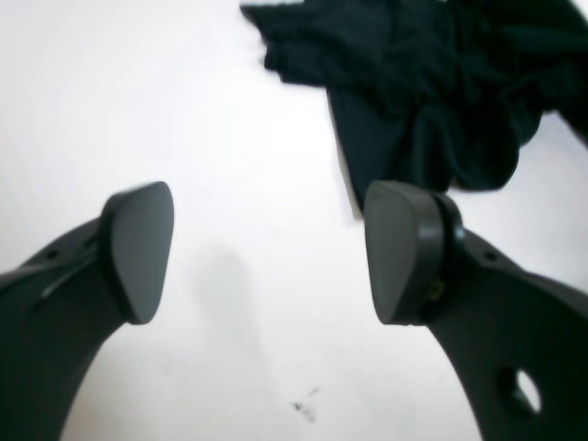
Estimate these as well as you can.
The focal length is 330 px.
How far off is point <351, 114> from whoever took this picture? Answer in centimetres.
26.5 centimetres

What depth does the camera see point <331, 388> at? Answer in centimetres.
17.8 centimetres

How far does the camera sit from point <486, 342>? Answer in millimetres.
71 millimetres

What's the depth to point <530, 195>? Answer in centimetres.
26.2 centimetres

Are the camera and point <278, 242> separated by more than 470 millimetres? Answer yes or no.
no

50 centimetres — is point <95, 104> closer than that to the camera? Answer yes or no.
yes

